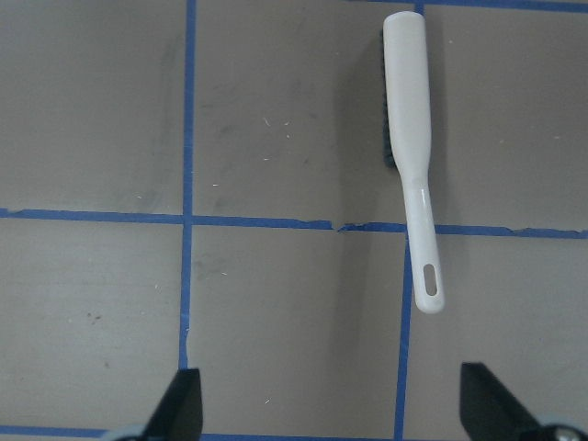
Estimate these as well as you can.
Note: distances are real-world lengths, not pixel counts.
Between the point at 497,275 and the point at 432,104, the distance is 0.196 m.
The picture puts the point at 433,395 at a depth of 0.466 m.
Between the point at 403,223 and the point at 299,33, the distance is 0.226 m.
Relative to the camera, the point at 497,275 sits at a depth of 0.459 m.
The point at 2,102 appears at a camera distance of 0.440 m.
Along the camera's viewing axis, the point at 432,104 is 0.446 m out.
